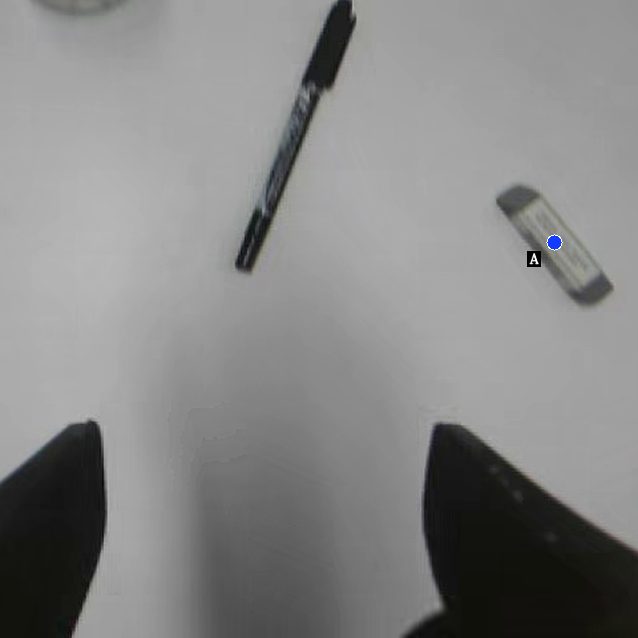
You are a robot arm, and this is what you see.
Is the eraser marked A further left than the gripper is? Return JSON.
{"estimate": false}
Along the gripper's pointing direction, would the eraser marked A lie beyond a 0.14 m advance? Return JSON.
{"estimate": true}
